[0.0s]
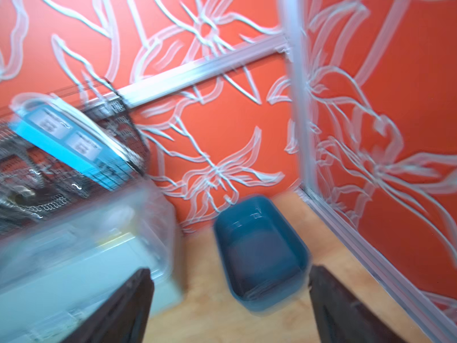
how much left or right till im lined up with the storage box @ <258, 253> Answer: right by 64 mm
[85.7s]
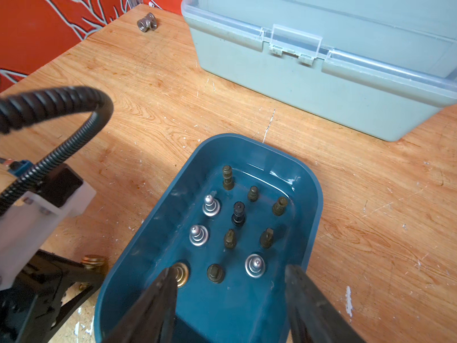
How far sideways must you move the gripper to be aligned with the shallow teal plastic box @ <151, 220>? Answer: left by 89 mm
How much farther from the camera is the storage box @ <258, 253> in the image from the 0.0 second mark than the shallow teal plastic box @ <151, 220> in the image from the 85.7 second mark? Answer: 246 mm
